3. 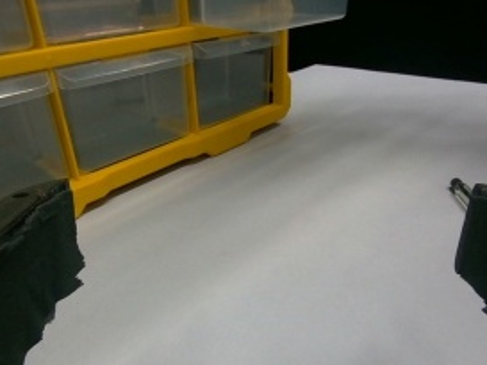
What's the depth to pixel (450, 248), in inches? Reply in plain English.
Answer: As far as I can tell, pixel (450, 248) is 9.6 in from the camera.
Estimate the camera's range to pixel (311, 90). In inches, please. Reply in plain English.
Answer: The distance between the lens and pixel (311, 90) is 23.0 in.
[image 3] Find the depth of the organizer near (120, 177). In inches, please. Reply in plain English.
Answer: From the lens, the organizer near (120, 177) is about 12.1 in away.
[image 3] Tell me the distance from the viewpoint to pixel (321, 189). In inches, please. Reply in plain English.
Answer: Relative to the camera, pixel (321, 189) sits at a depth of 12.4 in.
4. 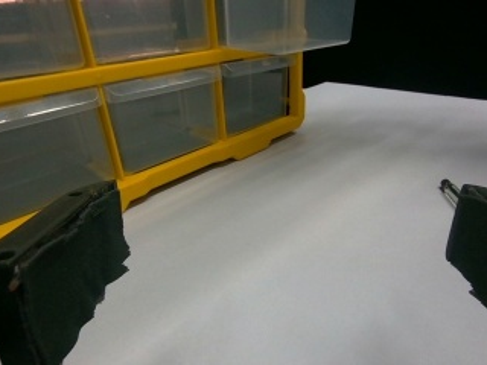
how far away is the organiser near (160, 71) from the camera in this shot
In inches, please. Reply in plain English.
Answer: The organiser near (160, 71) sits 11.2 in from the camera.
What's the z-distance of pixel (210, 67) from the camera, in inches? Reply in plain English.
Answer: The camera is separated from pixel (210, 67) by 12.7 in.
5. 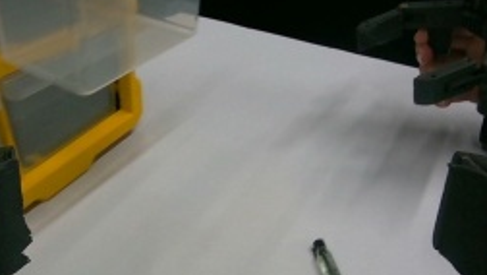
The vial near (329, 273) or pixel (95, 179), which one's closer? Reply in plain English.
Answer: Checking pixel (95, 179) against the vial near (329, 273), the one with less depth is the vial near (329, 273).
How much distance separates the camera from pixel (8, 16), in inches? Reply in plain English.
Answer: The distance from the camera to pixel (8, 16) is 8.6 in.
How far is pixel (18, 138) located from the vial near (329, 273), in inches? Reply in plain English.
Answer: In the real scene, pixel (18, 138) and the vial near (329, 273) are separated by 9.3 in, point to point.
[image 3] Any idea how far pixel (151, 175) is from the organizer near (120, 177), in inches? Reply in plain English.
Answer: The distance separating pixel (151, 175) and the organizer near (120, 177) is roughly 1.6 in.
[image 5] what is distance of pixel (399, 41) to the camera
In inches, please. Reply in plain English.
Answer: The range from the camera to pixel (399, 41) is 23.0 in.
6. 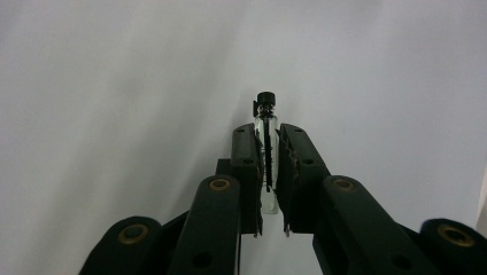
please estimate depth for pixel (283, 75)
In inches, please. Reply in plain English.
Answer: The range from the camera to pixel (283, 75) is 5.7 in.
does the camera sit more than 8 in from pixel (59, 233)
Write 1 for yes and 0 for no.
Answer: 0
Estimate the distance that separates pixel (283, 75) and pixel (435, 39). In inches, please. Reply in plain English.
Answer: Between pixel (283, 75) and pixel (435, 39), the distance is 4.0 in.
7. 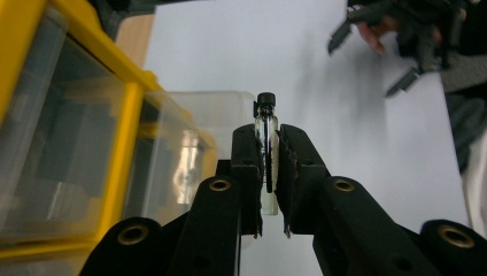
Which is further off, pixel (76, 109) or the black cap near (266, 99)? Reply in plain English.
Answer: Of pixel (76, 109) and the black cap near (266, 99), the one sitting further away is pixel (76, 109).
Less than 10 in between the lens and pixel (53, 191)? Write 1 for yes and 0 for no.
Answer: 1
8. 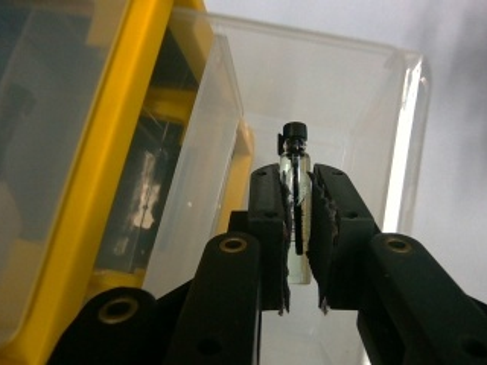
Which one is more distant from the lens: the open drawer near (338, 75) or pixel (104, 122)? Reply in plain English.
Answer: Of the two, the open drawer near (338, 75) and pixel (104, 122), the farther is the open drawer near (338, 75).
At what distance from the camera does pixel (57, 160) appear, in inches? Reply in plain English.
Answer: Pixel (57, 160) has a depth from the camera of 3.7 in.
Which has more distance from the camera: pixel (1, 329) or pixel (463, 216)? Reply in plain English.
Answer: Of pixel (463, 216) and pixel (1, 329), the one with the larger depth is pixel (463, 216).
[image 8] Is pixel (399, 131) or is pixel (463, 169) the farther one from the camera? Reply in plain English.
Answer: Of pixel (399, 131) and pixel (463, 169), the one sitting further away is pixel (463, 169).
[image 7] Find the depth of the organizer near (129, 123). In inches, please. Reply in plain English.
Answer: Measured from the camera, the organizer near (129, 123) is 7.5 in away.
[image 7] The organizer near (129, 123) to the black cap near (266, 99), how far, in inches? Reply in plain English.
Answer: The actual distance between the organizer near (129, 123) and the black cap near (266, 99) is close to 5.3 in.
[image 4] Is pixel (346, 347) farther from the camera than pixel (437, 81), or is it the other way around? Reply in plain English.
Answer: Out of pixel (346, 347) and pixel (437, 81), the one further from the camera is pixel (437, 81).
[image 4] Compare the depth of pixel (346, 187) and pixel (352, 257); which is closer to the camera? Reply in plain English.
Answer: Comparing how far pixel (346, 187) and pixel (352, 257) are from the camera, the nearer is pixel (352, 257).
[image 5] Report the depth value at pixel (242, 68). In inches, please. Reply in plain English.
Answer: Pixel (242, 68) is at a depth of 21.0 in.
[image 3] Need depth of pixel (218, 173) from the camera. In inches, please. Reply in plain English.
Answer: The depth at pixel (218, 173) is 13.7 in.
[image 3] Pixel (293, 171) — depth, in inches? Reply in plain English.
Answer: Looking through the camera, pixel (293, 171) is about 13.6 in away.
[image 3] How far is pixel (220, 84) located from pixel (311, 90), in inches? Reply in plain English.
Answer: The distance from pixel (220, 84) to pixel (311, 90) is 9.7 in.
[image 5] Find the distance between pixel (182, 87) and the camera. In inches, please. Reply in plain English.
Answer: The distance between the lens and pixel (182, 87) is 19.0 in.
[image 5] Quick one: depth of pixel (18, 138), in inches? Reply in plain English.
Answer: The distance from the camera to pixel (18, 138) is 11.2 in.
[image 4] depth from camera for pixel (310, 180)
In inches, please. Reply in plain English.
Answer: Pixel (310, 180) has a depth from the camera of 12.9 in.
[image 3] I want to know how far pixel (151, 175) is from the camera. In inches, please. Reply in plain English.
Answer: Pixel (151, 175) sits 13.6 in from the camera.
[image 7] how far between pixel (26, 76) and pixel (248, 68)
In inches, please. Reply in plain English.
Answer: The real-world distance between pixel (26, 76) and pixel (248, 68) is approximately 13.9 in.
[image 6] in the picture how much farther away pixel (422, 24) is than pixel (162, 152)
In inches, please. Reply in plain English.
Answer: Subtracting the depth of pixel (162, 152) from that of pixel (422, 24) gives 0.8 in.
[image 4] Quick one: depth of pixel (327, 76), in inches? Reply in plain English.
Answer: Measured from the camera, pixel (327, 76) is 29.2 in away.
